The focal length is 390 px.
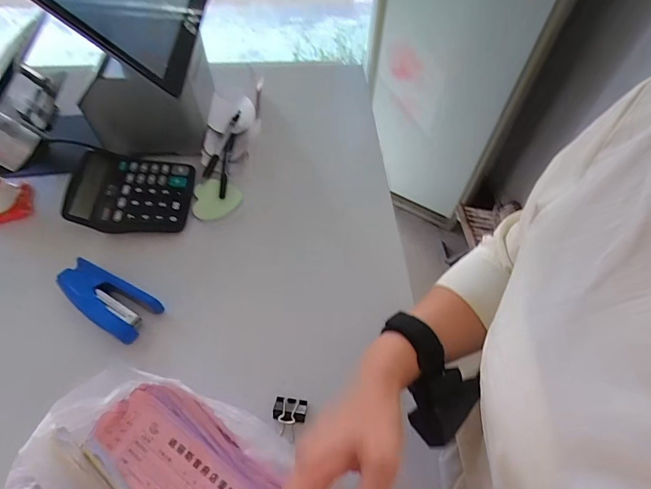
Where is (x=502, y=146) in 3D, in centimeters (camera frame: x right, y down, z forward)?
(63.7, -35.4, 139.2)

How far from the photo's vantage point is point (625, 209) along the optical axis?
0.660 ft

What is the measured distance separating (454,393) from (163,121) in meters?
0.48

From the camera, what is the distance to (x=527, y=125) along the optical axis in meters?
1.36

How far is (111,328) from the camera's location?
412 mm

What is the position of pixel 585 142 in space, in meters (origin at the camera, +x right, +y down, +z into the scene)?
(0.177, -0.069, 0.264)

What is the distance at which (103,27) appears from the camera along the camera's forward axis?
1.12 m

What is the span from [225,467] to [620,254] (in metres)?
0.34

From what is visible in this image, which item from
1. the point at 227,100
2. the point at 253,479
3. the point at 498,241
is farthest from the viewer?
the point at 227,100

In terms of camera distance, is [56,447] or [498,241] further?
[498,241]

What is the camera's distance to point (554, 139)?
1385 mm

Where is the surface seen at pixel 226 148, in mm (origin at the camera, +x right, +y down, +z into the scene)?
(-148, -144, 578)

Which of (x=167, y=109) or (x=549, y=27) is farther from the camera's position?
(x=549, y=27)

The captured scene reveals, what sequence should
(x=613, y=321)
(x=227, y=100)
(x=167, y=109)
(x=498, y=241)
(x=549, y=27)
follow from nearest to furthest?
1. (x=613, y=321)
2. (x=498, y=241)
3. (x=167, y=109)
4. (x=227, y=100)
5. (x=549, y=27)

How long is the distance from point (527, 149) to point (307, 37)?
1224 mm

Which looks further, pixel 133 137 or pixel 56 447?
pixel 133 137

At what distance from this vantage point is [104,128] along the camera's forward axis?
53.3 cm

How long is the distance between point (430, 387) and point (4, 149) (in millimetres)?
532

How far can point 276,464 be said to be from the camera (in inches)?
13.36

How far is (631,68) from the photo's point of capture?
0.91 meters

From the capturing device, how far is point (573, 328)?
20.1cm

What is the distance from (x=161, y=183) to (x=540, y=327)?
18.83 inches

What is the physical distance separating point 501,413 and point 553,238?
4.16 inches
